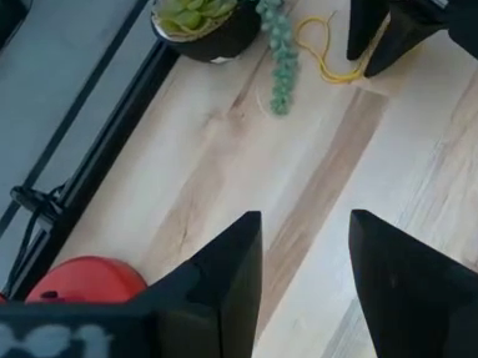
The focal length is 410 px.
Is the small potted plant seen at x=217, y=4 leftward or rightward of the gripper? left
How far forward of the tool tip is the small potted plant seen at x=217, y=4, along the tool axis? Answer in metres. 0.248
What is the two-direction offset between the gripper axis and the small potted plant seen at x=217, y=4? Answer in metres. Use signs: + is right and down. (-0.055, -0.061)
